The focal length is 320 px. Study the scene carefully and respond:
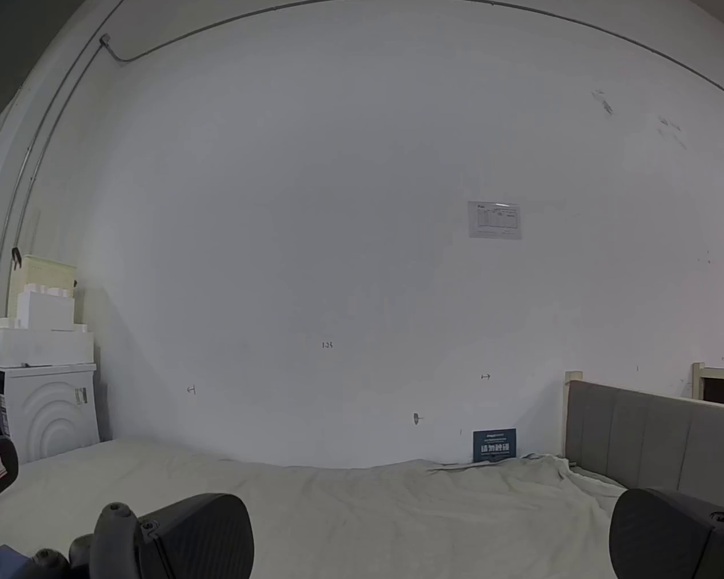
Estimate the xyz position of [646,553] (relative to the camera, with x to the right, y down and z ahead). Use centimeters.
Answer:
(6.8, 6.5, 3.9)

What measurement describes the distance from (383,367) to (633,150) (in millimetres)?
1720

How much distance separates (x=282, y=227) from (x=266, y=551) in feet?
3.800

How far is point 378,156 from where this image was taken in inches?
53.72

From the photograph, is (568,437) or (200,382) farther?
(200,382)

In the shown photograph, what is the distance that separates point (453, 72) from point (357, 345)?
56.17 inches

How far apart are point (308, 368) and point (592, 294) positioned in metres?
1.228

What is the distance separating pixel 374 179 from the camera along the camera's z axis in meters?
1.346

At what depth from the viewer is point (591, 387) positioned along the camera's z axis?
0.833 m

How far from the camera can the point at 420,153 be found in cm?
134.3

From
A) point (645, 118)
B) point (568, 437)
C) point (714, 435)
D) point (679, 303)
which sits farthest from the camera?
point (645, 118)

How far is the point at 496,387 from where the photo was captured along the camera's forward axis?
1.130m

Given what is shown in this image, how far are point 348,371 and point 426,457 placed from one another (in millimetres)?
453

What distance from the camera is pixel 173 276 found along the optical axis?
1410 millimetres

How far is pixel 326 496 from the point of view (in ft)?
2.743

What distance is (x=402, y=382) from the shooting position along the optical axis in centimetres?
118.5

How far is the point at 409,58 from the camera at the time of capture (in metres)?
1.467

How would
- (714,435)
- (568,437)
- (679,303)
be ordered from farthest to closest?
(679,303), (568,437), (714,435)

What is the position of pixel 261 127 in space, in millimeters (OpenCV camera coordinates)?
(-530, -808, 1487)

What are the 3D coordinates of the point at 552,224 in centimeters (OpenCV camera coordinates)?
(79.8, -30.2, 121.3)

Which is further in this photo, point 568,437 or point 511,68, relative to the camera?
point 511,68

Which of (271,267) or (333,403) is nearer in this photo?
(333,403)

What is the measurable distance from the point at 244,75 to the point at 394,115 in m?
0.963
